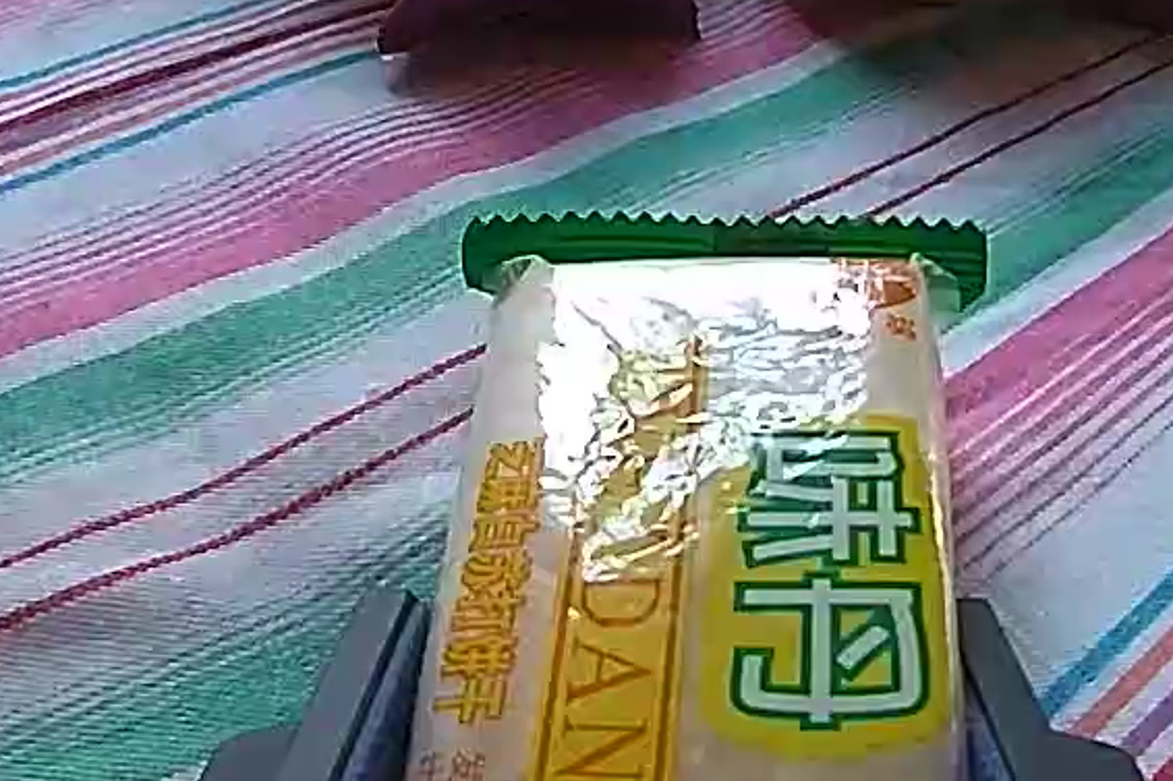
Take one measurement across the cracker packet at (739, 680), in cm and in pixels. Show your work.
True span ≈ 4.5 cm
Opposite edges: (425, 658), (960, 696)
Span in pixels = √((960 - 425)² + (696 - 658)²) = 536 px
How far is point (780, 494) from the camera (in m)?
0.114
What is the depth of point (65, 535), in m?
0.129
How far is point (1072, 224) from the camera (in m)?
0.188
